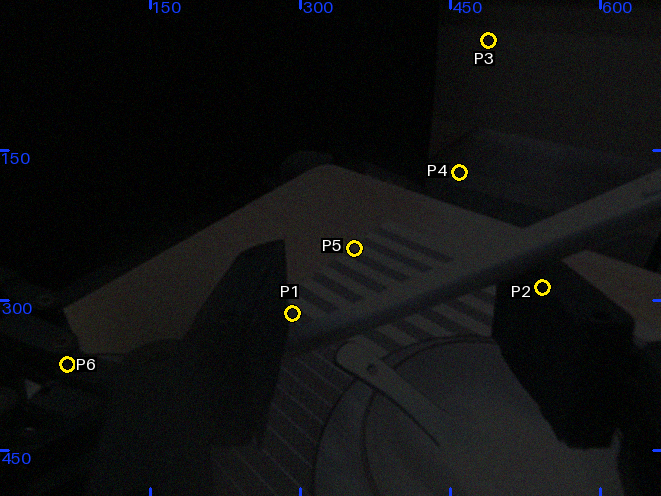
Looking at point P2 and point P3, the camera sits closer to point P2.
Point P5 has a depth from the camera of forty-five centimetres.
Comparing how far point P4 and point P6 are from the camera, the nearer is point P6.
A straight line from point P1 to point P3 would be one hundred thirty-eight centimetres long.
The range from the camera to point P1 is thirty-nine centimetres.
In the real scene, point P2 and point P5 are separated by thirty-seven centimetres, point to point.
